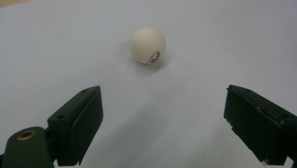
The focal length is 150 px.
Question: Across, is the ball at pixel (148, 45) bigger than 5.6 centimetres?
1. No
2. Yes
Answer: 1

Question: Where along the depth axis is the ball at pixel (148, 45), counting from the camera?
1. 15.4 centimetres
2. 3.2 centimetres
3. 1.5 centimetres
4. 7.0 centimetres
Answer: 1

